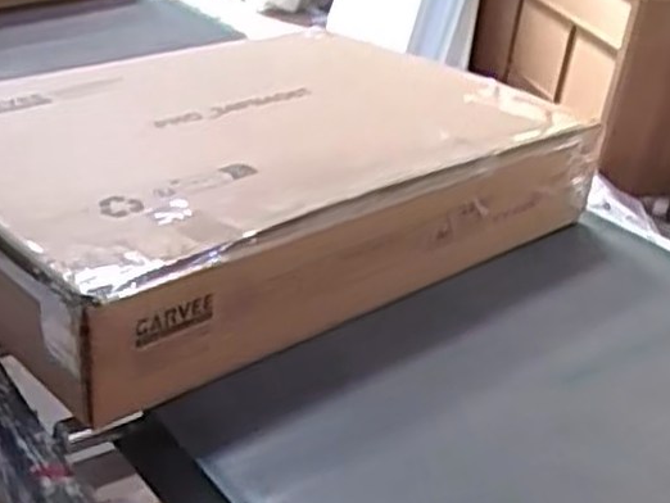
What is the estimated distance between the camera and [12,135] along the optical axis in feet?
3.750

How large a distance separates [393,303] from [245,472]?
14.26 inches

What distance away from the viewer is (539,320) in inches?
46.51

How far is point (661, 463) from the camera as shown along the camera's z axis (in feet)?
3.087

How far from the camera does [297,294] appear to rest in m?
1.046

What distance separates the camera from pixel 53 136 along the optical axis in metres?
1.184

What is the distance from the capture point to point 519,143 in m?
1.239

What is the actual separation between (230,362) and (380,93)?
1.648 ft

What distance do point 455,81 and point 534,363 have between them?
0.454 meters

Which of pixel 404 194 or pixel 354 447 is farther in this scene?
pixel 404 194

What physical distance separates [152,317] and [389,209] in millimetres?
336

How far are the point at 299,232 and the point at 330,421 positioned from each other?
20.8 centimetres

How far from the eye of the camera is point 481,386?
3.384 ft

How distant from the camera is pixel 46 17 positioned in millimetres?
1997

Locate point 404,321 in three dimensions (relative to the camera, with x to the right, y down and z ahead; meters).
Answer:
(0.084, 0.085, 1.132)

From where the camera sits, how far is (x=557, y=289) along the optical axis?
125.7 centimetres

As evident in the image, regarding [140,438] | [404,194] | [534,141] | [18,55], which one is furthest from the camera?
[18,55]

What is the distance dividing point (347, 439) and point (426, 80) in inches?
24.03

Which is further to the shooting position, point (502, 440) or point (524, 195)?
point (524, 195)

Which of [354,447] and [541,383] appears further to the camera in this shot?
[541,383]

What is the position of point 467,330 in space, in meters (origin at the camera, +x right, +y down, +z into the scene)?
(0.160, 0.096, 1.140)

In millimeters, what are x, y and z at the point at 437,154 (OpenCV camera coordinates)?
(126, -120, 1189)

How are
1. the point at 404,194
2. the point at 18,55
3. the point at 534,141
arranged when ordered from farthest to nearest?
the point at 18,55, the point at 534,141, the point at 404,194
